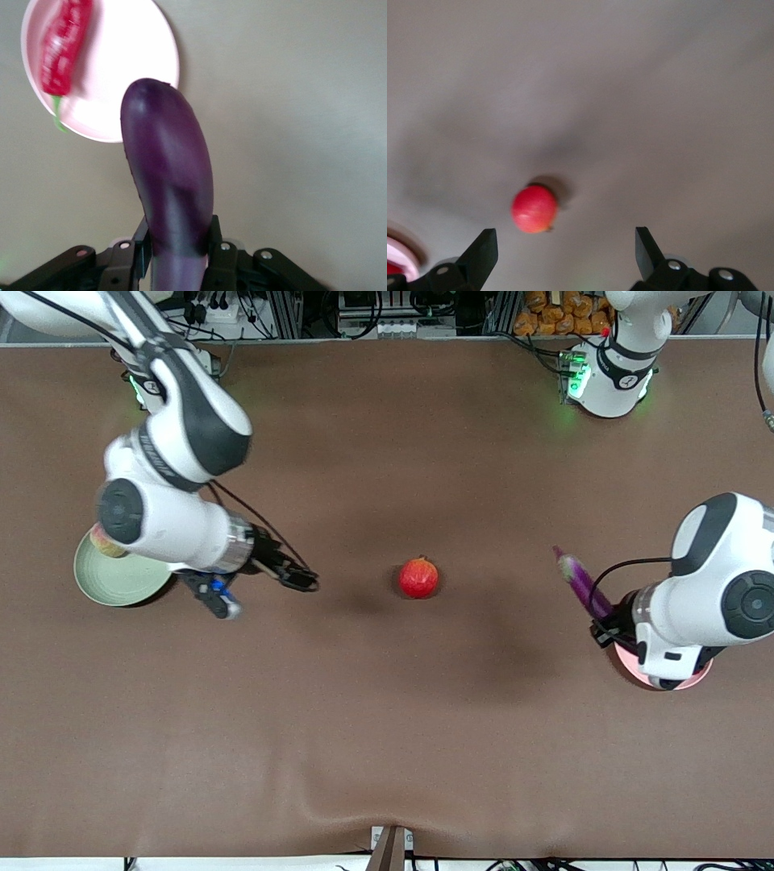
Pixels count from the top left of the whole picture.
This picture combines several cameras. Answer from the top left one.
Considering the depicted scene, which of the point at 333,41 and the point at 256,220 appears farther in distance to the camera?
the point at 256,220

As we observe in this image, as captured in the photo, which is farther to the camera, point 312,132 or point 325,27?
point 312,132

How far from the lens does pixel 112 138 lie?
1.051 ft

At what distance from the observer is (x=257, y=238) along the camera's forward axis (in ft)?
1.239

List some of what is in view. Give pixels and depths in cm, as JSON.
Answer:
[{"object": "pink plate", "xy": [136, 54], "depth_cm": 29.5}, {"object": "red chili pepper", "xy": [63, 45], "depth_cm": 27.3}, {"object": "eggplant", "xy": [169, 182], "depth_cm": 11.3}]

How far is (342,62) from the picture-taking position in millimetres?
271

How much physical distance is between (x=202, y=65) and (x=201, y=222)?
8.63 inches

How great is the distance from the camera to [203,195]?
12.4cm

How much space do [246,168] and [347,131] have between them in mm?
138

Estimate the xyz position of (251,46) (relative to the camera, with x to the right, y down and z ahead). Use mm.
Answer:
(67, -120, 278)

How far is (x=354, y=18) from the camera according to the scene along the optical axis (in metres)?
0.255

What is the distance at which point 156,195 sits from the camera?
0.385ft

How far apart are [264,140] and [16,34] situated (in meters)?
0.364

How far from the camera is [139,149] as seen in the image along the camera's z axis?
0.108 metres

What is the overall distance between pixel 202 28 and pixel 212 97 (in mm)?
83

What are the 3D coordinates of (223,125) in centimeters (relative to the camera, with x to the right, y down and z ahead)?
(3.7, -3.1, 31.8)

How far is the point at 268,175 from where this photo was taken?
335mm

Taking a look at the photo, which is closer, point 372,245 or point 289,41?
point 289,41
